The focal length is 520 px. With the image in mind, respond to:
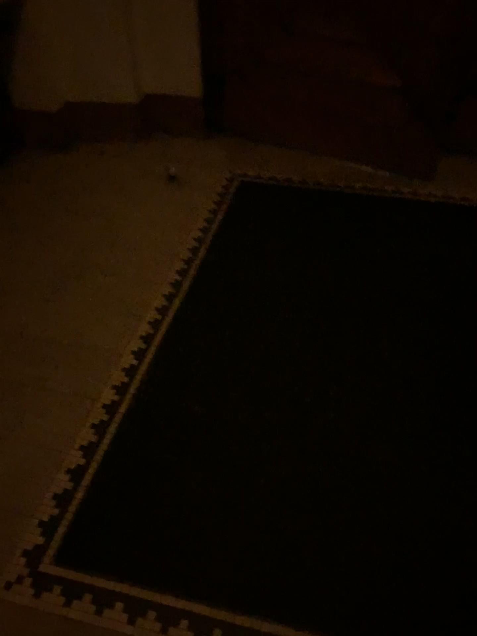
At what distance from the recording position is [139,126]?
9.93ft

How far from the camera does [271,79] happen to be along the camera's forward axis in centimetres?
277

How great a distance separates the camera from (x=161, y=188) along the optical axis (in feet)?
8.63

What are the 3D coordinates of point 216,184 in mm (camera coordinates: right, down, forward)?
(-108, -648, 2668)

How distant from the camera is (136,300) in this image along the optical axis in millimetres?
2021

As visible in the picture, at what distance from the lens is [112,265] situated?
85.8 inches

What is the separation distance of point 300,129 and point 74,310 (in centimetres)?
162

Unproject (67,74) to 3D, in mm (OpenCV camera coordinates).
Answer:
(-917, -1274, 2824)

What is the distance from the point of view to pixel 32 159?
9.41ft

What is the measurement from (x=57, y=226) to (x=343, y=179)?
1.42m

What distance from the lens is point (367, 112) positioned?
260 centimetres

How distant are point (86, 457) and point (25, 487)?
18cm

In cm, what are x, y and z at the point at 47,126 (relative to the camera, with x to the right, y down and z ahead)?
(-106, -103, 292)

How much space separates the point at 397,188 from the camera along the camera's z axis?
2619mm

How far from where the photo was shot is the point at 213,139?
119 inches

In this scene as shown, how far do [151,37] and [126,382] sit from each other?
2.02 metres

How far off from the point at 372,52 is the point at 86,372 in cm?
191
